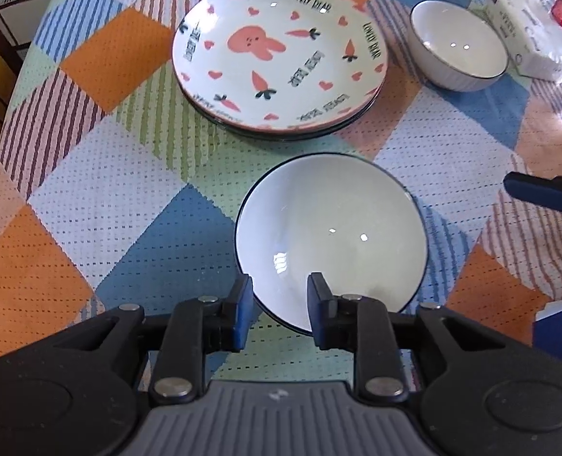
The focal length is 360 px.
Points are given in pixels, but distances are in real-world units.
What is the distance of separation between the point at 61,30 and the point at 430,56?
1.467ft

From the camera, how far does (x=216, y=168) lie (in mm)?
306

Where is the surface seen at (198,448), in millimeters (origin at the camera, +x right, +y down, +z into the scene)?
(-13, 35, 48)

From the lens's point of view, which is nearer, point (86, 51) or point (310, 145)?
point (310, 145)

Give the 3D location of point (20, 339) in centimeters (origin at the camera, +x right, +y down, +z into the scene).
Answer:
(-22.8, 10.5, 24.7)

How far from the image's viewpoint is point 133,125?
316 millimetres

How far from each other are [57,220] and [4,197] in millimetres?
79

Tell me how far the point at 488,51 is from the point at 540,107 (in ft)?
0.382

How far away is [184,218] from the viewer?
291mm

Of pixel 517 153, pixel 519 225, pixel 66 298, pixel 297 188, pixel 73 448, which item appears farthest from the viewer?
pixel 517 153

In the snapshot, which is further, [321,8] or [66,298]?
[321,8]

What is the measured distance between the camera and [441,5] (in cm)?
31.8

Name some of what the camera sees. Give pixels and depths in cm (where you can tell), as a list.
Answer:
- large white bowl (332, 234)
- tissue pack (524, 35): 33.0 cm
- small white bowl (458, 45): 33.2 cm
- pink rabbit plate (279, 55): 31.6 cm

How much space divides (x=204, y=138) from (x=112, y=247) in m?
0.127

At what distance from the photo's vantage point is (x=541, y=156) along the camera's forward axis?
1.078 ft

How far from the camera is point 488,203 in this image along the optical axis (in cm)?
30.7

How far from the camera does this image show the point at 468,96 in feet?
1.139

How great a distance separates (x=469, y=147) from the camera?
0.327m
